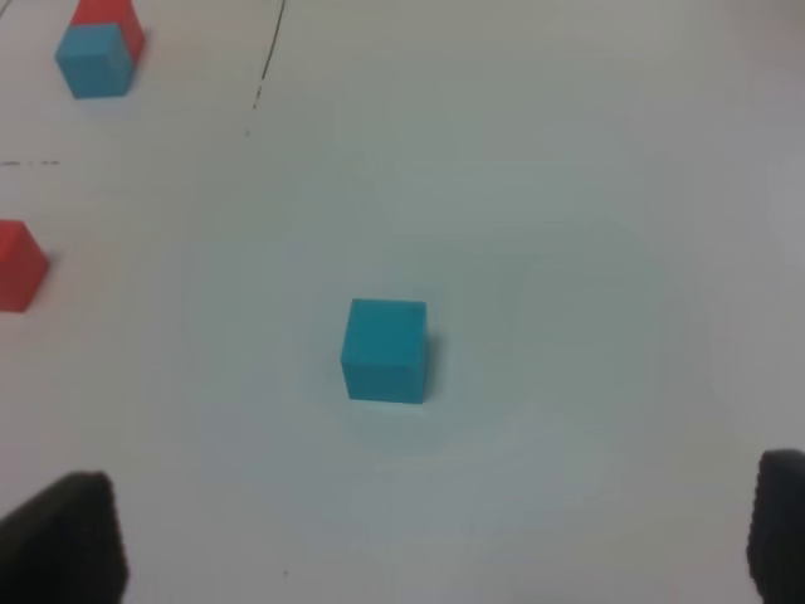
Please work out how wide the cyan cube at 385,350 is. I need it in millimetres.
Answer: I'd say 42 mm.
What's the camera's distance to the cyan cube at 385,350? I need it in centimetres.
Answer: Somewhere near 38.5 cm.
